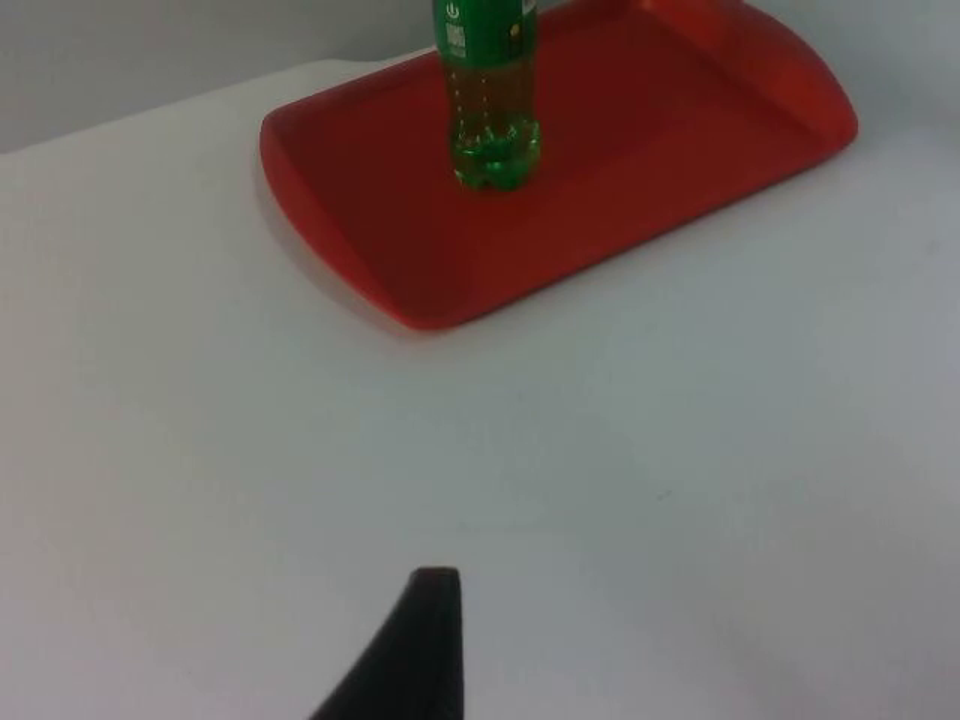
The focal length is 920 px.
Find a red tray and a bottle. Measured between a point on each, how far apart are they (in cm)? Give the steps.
Red tray: at (678, 105), depth ≈ 66.8 cm
Bottle: at (485, 36), depth ≈ 52.3 cm
Difference in the image plane ≈ 14.0 cm
Depth difference = 66.8 - 52.3 = 14.5 cm
Distance = sqrt(difference in the image plane^2 + depth difference^2) = sqrt(14.0^2 + 14.5^2) = 20.2 cm
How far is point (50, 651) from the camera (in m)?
0.425
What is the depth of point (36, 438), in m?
0.507
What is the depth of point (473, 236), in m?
0.588
